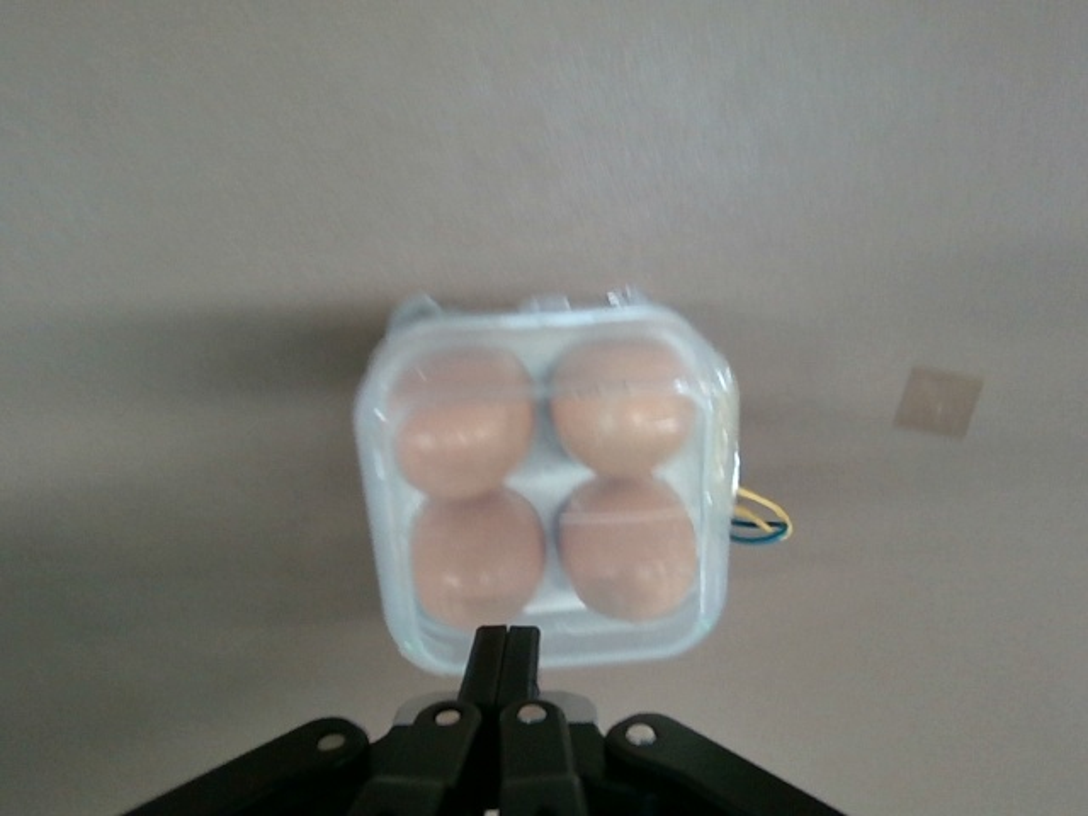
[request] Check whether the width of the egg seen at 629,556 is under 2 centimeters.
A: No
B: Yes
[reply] A
